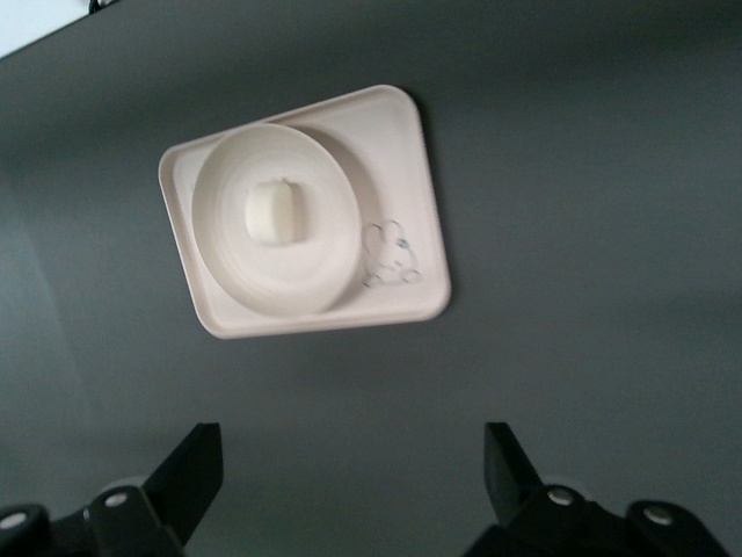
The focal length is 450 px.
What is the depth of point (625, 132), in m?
0.346
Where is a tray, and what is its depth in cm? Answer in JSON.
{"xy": [408, 192], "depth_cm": 40.9}
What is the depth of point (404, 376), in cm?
45.8
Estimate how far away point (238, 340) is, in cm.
51.5
